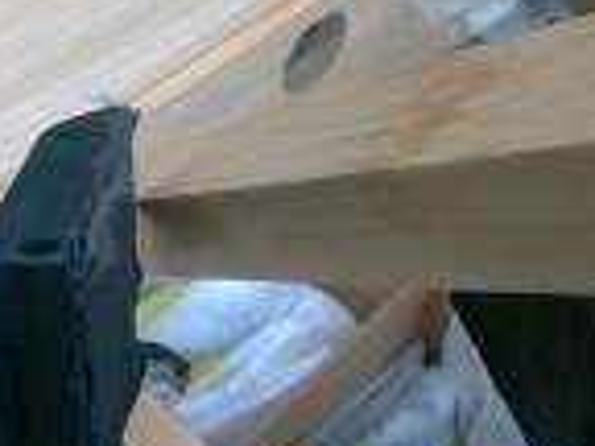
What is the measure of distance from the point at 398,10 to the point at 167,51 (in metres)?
0.127

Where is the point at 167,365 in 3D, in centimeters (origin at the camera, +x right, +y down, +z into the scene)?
(-3.4, 3.7, 23.1)

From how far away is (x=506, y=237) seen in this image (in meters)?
0.078

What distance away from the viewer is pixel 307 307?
0.233 meters

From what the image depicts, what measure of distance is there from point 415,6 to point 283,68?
5.3 centimetres

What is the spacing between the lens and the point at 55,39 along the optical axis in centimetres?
37.7

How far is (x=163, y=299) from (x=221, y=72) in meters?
0.065

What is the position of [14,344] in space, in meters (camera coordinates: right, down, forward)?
(-0.026, 0.011, 0.080)

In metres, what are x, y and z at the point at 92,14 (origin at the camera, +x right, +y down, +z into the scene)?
(-0.090, -0.092, 0.388)

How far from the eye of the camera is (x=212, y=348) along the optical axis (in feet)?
0.770

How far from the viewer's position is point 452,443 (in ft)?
0.744

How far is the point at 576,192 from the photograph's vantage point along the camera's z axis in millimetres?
70

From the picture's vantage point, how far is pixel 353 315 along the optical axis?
0.234m

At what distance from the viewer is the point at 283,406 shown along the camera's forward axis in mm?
196

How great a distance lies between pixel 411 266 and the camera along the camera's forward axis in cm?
9.0
